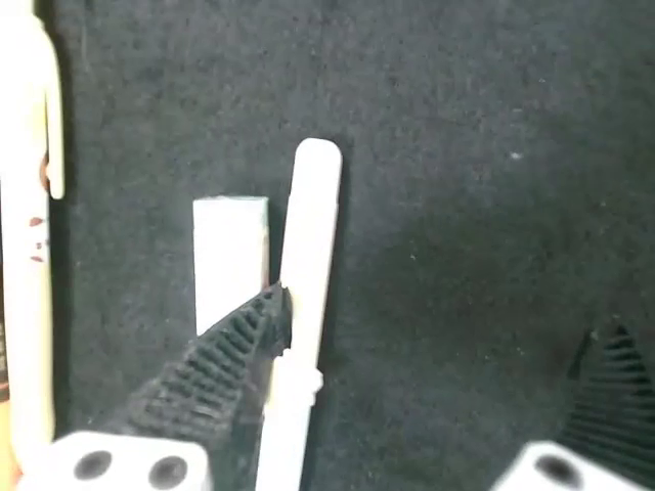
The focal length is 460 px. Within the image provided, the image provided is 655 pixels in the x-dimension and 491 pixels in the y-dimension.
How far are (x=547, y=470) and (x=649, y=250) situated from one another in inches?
3.06

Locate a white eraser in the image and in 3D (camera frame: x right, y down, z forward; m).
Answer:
(230, 262), at (-0.024, 0.006, 0.122)

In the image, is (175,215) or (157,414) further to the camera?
(175,215)

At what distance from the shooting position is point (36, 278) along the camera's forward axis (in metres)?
0.134

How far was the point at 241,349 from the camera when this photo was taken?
103 millimetres

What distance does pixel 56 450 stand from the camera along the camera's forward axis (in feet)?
0.243

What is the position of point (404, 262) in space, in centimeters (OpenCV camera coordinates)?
(2.3, 0.6, 12.7)

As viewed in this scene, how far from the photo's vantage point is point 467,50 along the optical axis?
115 mm

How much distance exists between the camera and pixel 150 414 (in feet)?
0.283

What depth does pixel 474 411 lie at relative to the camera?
0.133 m

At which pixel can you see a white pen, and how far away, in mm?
(307, 266), 126 mm

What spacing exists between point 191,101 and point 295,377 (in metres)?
0.081

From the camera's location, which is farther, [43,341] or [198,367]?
[43,341]

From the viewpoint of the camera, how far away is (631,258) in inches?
4.77

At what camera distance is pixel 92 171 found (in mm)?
129

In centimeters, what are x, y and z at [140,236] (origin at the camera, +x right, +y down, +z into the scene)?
(-5.1, -0.1, 13.2)

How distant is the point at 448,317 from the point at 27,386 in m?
0.126

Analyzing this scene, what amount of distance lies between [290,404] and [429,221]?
0.066 m
